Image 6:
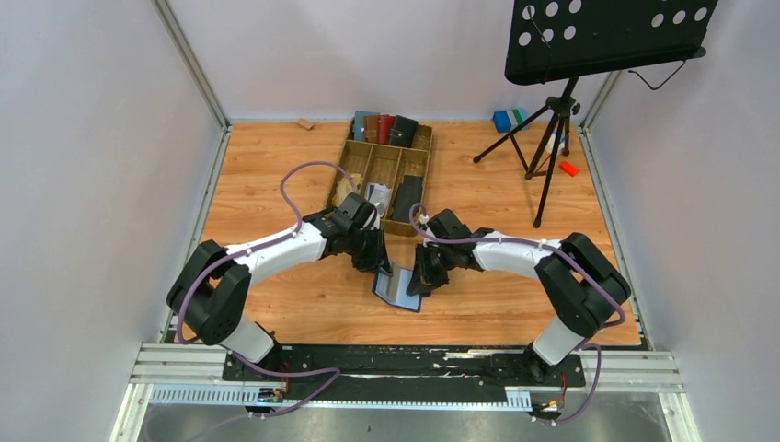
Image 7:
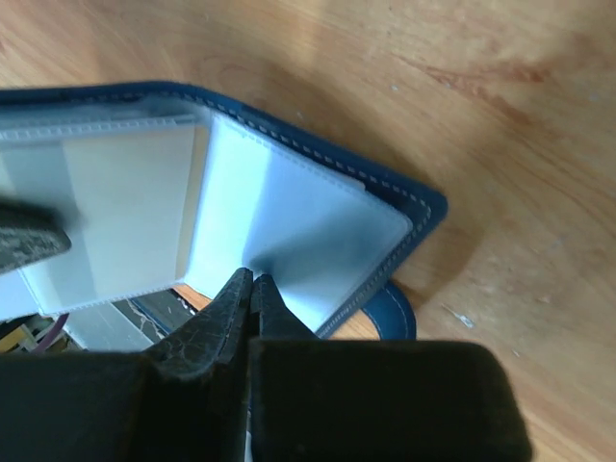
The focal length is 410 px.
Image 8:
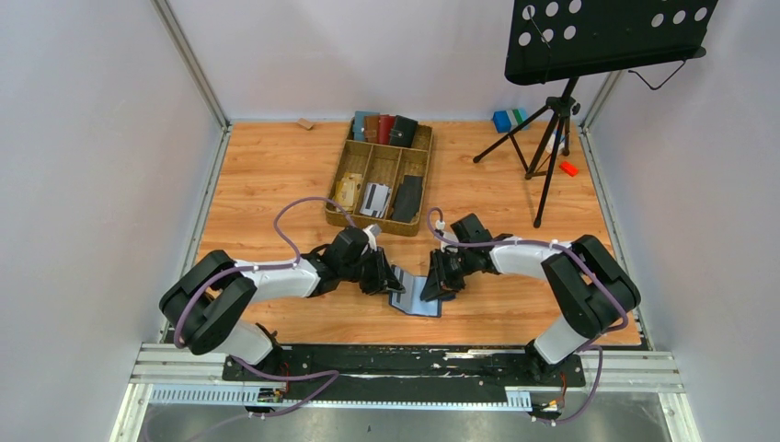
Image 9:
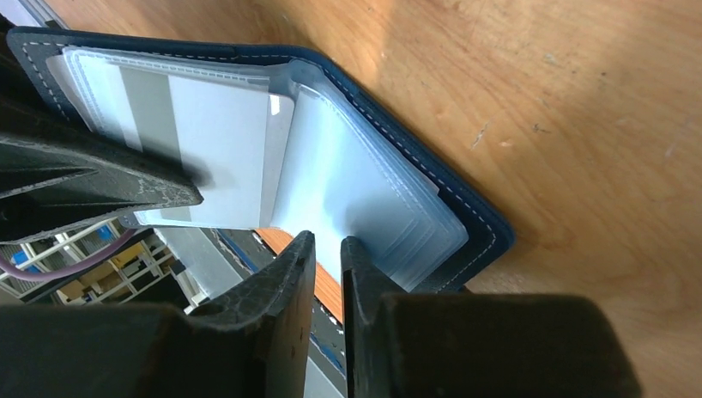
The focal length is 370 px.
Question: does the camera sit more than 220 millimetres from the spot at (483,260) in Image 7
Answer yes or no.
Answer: no

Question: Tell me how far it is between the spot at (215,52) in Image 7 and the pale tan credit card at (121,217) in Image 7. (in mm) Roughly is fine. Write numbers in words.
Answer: fifty-eight millimetres

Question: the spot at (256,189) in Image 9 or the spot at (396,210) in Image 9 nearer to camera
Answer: the spot at (396,210) in Image 9

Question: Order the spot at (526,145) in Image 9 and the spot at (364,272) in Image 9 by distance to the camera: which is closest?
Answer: the spot at (526,145) in Image 9

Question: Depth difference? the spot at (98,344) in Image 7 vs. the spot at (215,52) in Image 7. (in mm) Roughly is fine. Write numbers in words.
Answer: four hundred fifty-six millimetres

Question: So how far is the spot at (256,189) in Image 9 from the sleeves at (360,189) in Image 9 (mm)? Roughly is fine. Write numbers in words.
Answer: fifty-three millimetres

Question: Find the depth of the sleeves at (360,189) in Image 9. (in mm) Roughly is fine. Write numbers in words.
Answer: one hundred twenty millimetres

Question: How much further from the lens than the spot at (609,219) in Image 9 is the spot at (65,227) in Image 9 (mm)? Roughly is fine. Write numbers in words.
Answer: seventy millimetres

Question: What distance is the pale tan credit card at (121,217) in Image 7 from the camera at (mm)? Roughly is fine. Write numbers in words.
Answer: one hundred twenty millimetres

